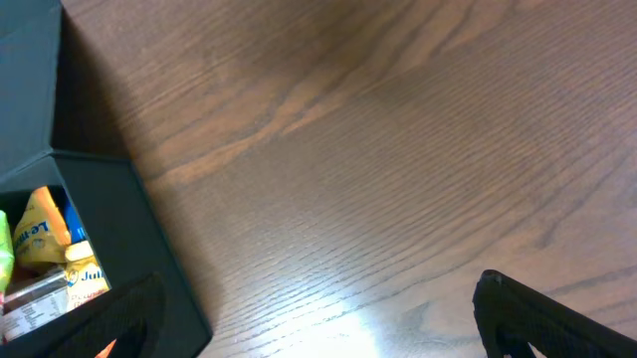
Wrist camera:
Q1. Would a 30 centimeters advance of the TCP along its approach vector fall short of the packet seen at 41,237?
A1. no

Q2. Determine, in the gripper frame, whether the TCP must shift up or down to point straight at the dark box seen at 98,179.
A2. down

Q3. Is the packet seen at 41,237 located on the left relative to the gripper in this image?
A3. yes

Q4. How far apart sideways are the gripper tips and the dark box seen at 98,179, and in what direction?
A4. left by 17.0 centimeters

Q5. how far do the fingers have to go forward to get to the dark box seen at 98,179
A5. 15.3 centimeters

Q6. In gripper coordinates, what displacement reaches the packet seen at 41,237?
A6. left by 21.9 centimeters; down by 7.7 centimeters; forward by 13.8 centimeters

